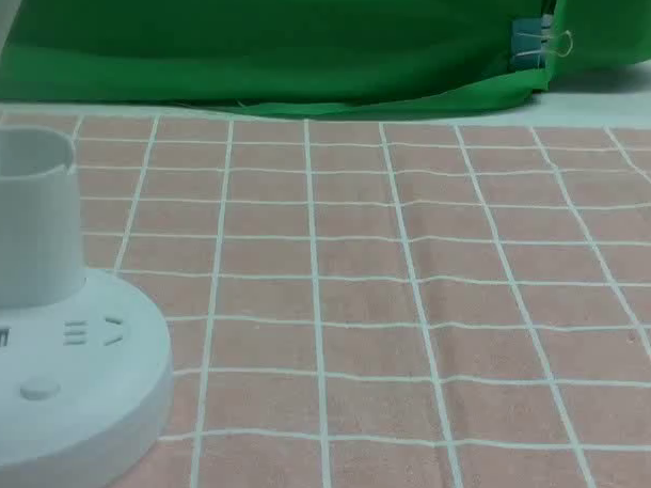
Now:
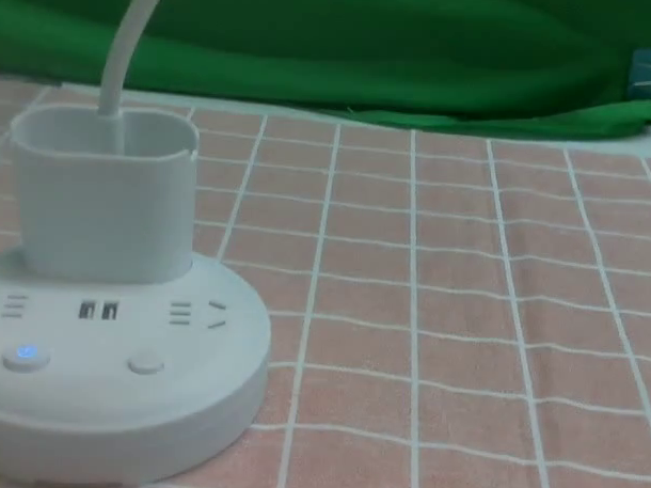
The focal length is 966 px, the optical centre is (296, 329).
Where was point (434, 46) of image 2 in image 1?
[319, 33]
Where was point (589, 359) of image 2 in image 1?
[491, 333]
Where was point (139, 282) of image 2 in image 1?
[29, 304]
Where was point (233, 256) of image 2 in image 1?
[131, 265]
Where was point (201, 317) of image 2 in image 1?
[97, 334]
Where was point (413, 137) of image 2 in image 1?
[306, 126]
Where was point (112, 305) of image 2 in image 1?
[3, 332]
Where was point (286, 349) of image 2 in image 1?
[190, 355]
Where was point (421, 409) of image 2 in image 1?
[328, 402]
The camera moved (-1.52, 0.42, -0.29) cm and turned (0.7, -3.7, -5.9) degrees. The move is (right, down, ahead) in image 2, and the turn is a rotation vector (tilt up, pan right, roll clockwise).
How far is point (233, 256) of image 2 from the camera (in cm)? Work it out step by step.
Match in image 1: (131, 265)
Lens distortion: small
Corrected for the turn = (131, 265) rotated by (-0.7, 3.7, 5.9) degrees = (201, 264)
Shift in x = 201 - 233 = -32 px
Pixels from centre = 201 - 296 = -95 px
Depth = (focal length × move right - pixels from centre × move ahead) / shift = (966 × (-1.52) - (-95) × (-0.29)) / (-32) = (-1468.32 - 27.55) / (-32) = -1495.87 / (-32) = 46.7 cm
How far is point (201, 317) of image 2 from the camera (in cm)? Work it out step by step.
Match in image 1: (97, 334)
Lens distortion: small
Corrected for the turn = (97, 334) rotated by (-0.7, 3.7, 5.9) degrees = (161, 329)
Shift in x = 161 - 201 = -40 px
Pixels from centre = 161 - 296 = -135 px
Depth = (focal length × move right - pixels from centre × move ahead) / shift = (966 × (-1.52) - (-135) × (-0.29)) / (-40) = (-1468.32 - 39.15) / (-40) = -1507.47 / (-40) = 37.7 cm
